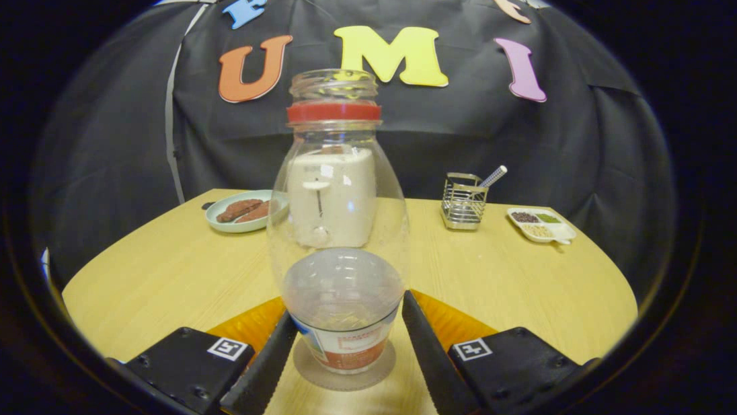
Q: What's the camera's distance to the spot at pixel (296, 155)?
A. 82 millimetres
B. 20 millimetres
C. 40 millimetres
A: A
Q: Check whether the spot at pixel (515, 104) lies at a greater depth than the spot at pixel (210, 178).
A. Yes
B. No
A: B
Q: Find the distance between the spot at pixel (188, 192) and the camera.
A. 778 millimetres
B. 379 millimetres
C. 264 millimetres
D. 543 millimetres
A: A
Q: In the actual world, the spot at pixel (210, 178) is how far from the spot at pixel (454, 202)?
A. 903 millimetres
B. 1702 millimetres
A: A
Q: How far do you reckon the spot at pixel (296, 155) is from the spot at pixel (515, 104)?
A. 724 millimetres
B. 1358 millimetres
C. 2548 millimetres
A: A
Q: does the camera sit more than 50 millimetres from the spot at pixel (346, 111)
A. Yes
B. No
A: A
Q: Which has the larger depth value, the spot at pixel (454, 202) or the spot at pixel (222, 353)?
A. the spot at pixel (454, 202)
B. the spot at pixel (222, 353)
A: A
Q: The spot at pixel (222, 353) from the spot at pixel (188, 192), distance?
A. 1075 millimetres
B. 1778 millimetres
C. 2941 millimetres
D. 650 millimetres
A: A
